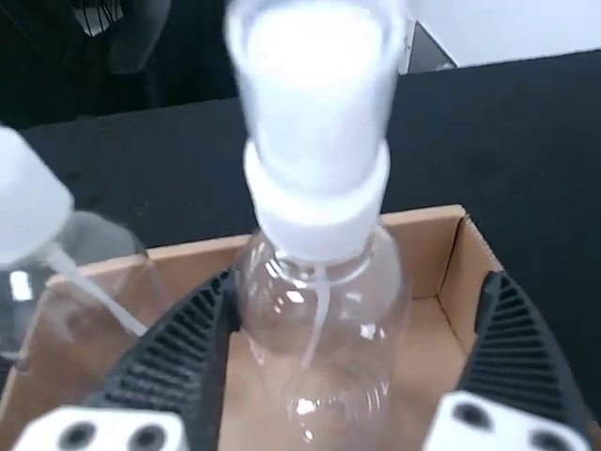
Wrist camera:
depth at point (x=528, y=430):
0.07m
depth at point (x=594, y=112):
0.26m
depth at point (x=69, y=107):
0.58m
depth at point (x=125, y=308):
0.12m
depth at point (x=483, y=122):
0.27m
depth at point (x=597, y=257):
0.20m
